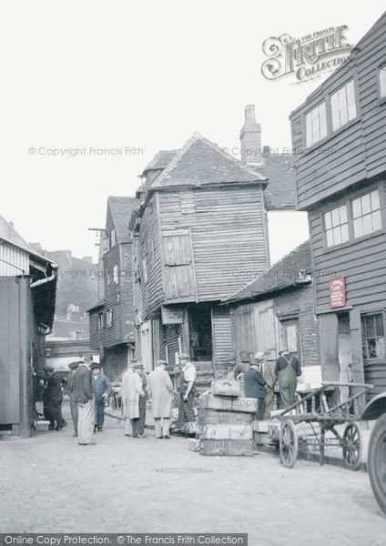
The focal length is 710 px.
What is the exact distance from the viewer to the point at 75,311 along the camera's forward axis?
7775 cm

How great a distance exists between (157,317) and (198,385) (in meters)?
4.65

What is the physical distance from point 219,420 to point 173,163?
59.1 ft

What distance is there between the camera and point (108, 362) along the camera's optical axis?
161 ft

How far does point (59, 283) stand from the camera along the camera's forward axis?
79.6 m

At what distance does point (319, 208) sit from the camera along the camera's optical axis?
1780 cm

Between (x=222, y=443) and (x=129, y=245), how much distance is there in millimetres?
30258

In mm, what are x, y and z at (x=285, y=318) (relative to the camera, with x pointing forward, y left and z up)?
(21250, -2750, -1341)

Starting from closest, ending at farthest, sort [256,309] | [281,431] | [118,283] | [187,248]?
[281,431] → [256,309] → [187,248] → [118,283]

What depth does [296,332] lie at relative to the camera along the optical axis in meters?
20.8

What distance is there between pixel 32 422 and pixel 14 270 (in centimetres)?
365

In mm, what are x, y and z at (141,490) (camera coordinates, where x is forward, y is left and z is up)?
(8180, 589, -2498)

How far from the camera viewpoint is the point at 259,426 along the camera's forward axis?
12.6m

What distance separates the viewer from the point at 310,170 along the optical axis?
706 inches

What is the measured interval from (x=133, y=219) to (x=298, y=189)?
1759 centimetres

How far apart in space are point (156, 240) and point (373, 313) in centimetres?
1421

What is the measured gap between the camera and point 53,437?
16547mm

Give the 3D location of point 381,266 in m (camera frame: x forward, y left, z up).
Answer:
(15.05, -3.98, 0.14)

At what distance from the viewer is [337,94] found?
1683 centimetres

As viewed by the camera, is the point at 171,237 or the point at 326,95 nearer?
the point at 326,95

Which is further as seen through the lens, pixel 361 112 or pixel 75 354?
pixel 75 354

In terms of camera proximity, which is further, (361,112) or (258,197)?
(258,197)

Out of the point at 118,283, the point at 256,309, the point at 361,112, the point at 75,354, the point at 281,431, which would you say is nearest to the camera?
the point at 281,431
